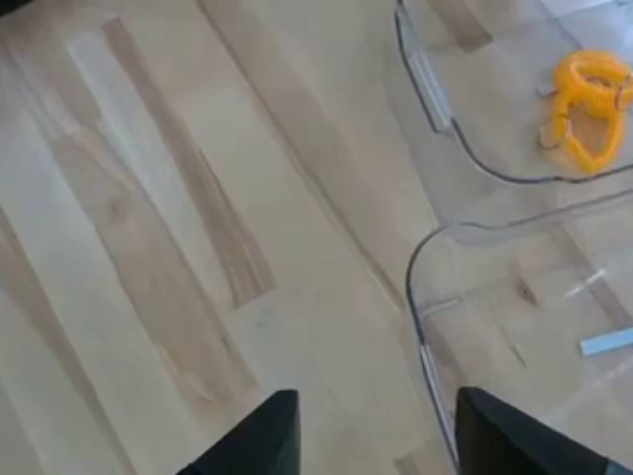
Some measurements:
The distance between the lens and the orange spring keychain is thirty-nine centimetres.
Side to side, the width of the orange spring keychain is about five centimetres.
